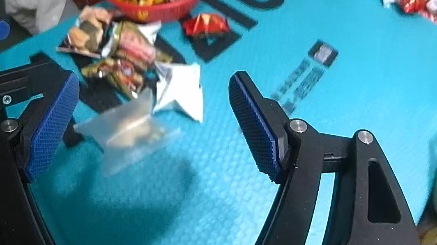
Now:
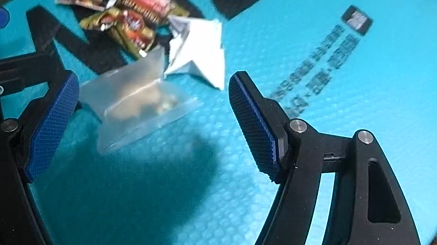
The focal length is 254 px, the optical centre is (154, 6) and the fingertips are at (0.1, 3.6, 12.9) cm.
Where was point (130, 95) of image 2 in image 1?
[126, 129]
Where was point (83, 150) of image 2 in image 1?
[88, 175]
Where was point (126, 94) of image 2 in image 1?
[122, 128]
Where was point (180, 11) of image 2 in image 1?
[164, 57]
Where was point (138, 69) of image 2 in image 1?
[131, 107]
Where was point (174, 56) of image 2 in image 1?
[161, 96]
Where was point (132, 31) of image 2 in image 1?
[125, 77]
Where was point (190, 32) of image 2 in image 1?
[173, 76]
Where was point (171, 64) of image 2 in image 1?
[158, 103]
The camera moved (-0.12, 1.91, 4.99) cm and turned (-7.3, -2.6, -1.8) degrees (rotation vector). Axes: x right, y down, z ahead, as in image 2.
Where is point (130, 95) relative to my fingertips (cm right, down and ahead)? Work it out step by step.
Match in image 1: (126, 129)
Lens distortion: too large to triangulate
Estimated depth ≈ 20.8 cm
Right of the camera ≈ -2.1 cm
Down from the camera ≈ 7.6 cm
From the fingertips = (right, down, depth) - fingertips = (-2.1, 7.6, 20.8) - (0.1, 3.6, 12.9) = (-2.2, 4.0, 7.9) cm
Between the fingers? no
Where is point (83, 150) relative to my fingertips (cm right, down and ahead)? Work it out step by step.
Match in image 1: (88, 175)
Lens distortion: too large to triangulate
Estimated depth ≈ 18.6 cm
Right of the camera ≈ -6.1 cm
Down from the camera ≈ 12.4 cm
From the fingertips = (right, down, depth) - fingertips = (-6.1, 12.4, 18.6) - (0.1, 3.6, 12.9) = (-6.2, 8.8, 5.7) cm
Between the fingers? no
